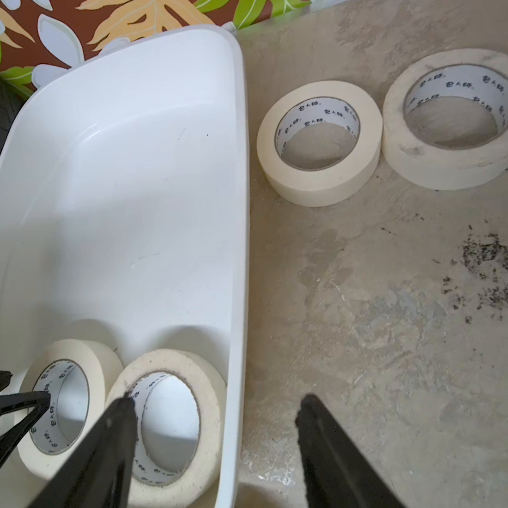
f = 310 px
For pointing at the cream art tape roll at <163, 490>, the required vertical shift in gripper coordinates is down.
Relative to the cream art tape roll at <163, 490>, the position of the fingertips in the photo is higher.
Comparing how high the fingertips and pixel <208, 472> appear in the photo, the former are higher.
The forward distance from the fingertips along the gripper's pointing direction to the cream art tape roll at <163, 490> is 73 mm.
